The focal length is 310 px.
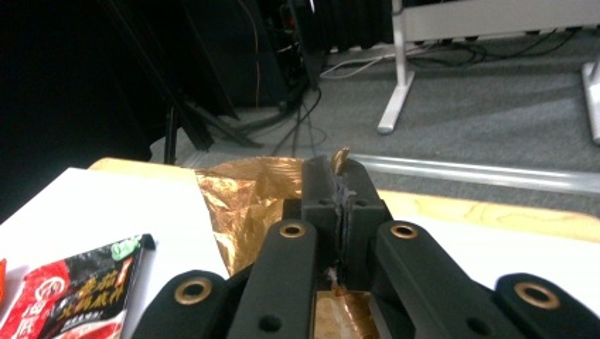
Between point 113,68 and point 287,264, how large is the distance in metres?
1.59

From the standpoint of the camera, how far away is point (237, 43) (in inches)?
54.11

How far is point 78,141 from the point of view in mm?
1234

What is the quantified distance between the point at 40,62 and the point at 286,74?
1033mm

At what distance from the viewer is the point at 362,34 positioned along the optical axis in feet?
6.42

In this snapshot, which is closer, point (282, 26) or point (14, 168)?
point (14, 168)

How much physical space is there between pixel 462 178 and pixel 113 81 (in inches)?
58.36

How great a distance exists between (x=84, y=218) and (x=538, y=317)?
55.8 centimetres

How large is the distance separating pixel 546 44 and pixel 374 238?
2.02 metres

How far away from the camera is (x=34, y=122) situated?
1093 mm

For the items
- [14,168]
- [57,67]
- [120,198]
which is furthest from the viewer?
[57,67]

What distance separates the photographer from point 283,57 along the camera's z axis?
1.63 metres

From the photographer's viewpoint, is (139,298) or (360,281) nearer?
(360,281)

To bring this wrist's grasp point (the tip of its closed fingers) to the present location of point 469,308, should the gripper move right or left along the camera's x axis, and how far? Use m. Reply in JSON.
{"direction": "right", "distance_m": 0.019}

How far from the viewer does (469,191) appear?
1.06m

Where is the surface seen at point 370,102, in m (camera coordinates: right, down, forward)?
(0.367, -0.346, 1.599)

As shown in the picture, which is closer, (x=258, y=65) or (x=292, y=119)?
(x=258, y=65)

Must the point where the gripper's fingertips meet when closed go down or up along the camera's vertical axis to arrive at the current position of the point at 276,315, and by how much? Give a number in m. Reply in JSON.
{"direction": "down", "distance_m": 0.017}

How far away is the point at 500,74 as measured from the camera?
1.47m

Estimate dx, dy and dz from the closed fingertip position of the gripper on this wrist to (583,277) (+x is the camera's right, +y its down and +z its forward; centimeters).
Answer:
(20.5, 7.5, 11.8)

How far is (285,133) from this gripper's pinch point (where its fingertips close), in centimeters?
150.7

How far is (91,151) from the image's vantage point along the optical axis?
4.206ft

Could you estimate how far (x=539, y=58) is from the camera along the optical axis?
4.833ft

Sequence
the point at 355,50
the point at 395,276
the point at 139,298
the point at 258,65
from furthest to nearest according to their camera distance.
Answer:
the point at 355,50 → the point at 258,65 → the point at 139,298 → the point at 395,276

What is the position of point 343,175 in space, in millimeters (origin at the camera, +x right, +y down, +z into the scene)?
(14, 2, 99)

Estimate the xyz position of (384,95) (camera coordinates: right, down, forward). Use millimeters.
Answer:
(444, -387, 1611)
